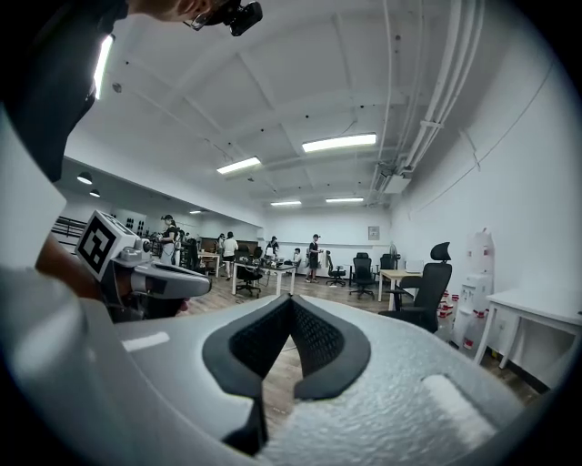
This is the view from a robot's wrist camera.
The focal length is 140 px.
Estimate depth: pixel x=206, y=269.
A: 0.69 m
B: 3.20 m
C: 1.49 m
D: 0.32 m
B
So how far away from us is pixel x=246, y=150 in this picture?
A: 3.24 m
B: 4.59 m
A
Camera-to-pixel x=346, y=110 range?
A: 1.94 m
B: 0.26 m
C: 0.99 m
D: 0.50 m
A
nearer the camera? pixel x=408, y=176 or pixel x=289, y=254
A: pixel x=289, y=254
B: pixel x=408, y=176
B
Based on this photo, what's the distance between pixel x=246, y=150 and pixel x=346, y=110?
A: 1.37 m
B: 2.55 m
B
